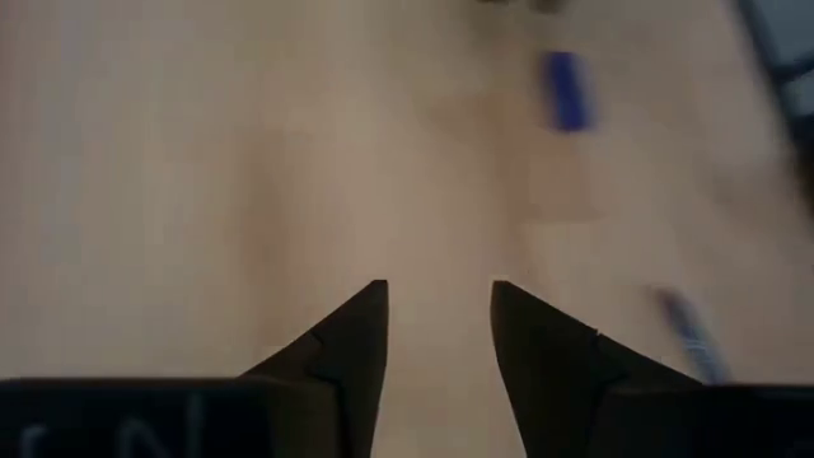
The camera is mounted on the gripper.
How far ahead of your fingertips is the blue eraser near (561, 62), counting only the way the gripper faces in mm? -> 168 millimetres
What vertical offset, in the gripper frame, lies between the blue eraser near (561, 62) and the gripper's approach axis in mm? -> 67 millimetres up
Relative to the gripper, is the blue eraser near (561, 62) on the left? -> no
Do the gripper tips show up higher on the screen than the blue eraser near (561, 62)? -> no
